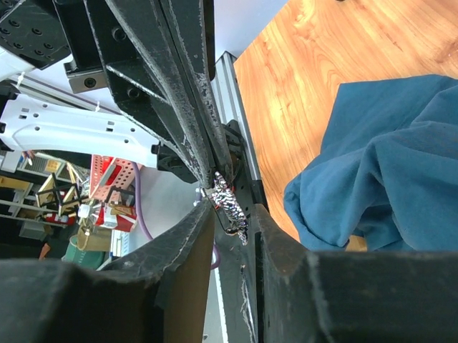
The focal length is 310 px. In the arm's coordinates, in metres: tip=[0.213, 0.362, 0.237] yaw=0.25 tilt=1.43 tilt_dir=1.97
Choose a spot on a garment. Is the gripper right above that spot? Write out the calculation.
Garment: pixel (424, 179)
Where the gripper would land: (411, 265)
Error right in the image ≈ 0.058 m
Error up in the image ≈ 0.031 m
Image right, in the arm's axes = (cos(yaw), sin(yaw)) = (cos(0.25), sin(0.25)) = (0.969, 0.247)
Image up, in the arm's axes = (-sin(yaw), cos(yaw)) = (-0.247, 0.969)
Move = error right × image right + error up × image up = 0.058 × (0.969, 0.247) + 0.031 × (-0.247, 0.969) = (0.049, 0.044) m
Goal = tip + move = (0.213, 0.362) + (0.049, 0.044) = (0.262, 0.406) m
Distance to move = √(0.049² + 0.044²) = 0.066 m
Lined up (within 0.02 m)? 0.066 ≥ 0.02, so no
